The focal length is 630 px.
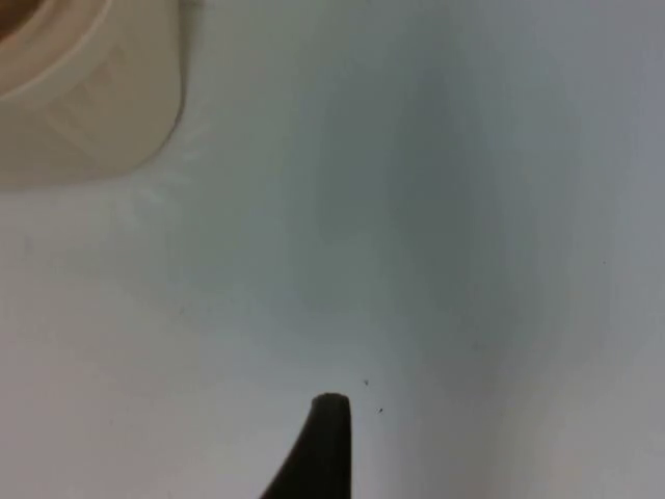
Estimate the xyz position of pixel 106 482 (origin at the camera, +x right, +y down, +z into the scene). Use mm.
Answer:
(-124, 119, 353)

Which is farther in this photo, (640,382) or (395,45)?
(395,45)

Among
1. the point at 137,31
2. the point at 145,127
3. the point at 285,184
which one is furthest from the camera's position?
the point at 285,184

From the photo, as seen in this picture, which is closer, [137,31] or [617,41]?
[137,31]

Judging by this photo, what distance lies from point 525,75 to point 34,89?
0.273 m

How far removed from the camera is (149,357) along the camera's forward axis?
1.191 ft

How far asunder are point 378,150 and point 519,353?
0.143m

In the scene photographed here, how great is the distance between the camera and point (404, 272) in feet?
1.200

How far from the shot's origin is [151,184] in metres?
0.379

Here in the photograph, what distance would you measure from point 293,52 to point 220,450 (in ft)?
0.787

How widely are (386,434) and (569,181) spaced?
0.180 metres

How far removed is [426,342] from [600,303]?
0.327 feet

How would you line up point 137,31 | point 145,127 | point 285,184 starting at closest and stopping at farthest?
point 137,31
point 145,127
point 285,184

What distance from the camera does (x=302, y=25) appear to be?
39.3cm

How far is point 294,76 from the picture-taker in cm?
38.8

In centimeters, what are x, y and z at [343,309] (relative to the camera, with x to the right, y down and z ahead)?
(0.7, 2.4, 36.3)

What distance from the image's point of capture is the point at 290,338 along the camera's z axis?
14.24 inches

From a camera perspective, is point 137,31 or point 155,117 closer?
point 137,31

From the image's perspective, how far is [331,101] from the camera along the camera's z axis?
384 mm

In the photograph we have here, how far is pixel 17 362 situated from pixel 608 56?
0.390 meters

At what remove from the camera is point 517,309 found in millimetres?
360

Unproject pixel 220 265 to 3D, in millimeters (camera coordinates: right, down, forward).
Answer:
(-65, -1, 370)

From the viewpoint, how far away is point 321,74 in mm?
387
